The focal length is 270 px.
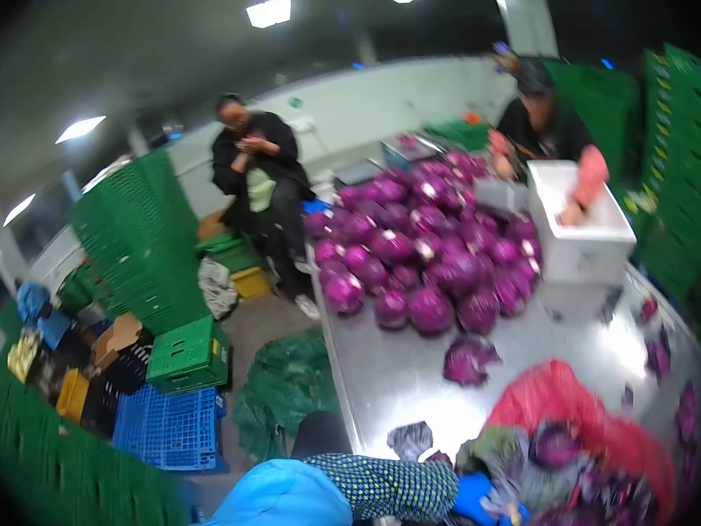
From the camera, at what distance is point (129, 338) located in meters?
1.43

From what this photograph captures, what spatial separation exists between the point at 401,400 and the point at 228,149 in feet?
4.87

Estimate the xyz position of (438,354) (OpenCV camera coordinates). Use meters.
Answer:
(0.232, 0.241, 0.652)

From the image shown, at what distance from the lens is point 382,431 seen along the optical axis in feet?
1.78

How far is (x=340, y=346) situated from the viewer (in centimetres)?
76.3

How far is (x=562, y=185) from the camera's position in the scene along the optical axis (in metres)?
0.75

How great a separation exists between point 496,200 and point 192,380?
1.94 metres

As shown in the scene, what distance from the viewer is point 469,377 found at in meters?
0.58

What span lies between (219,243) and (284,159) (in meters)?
0.99

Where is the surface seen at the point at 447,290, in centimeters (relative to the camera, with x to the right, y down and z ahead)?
(25.6, 7.3, 68.1)

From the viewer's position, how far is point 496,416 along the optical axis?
0.46m

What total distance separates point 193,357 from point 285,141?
145.4 cm

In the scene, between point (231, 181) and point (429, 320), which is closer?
point (429, 320)

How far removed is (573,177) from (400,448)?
3.701ft

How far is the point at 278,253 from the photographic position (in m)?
1.83

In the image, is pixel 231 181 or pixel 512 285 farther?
pixel 231 181

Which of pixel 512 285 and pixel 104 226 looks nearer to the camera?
pixel 512 285

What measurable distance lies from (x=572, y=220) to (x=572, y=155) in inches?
15.84

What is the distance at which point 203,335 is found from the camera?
5.199 ft

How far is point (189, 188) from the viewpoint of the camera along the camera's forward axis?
15.503 feet

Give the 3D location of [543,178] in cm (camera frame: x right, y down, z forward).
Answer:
(72.8, -31.6, 78.4)
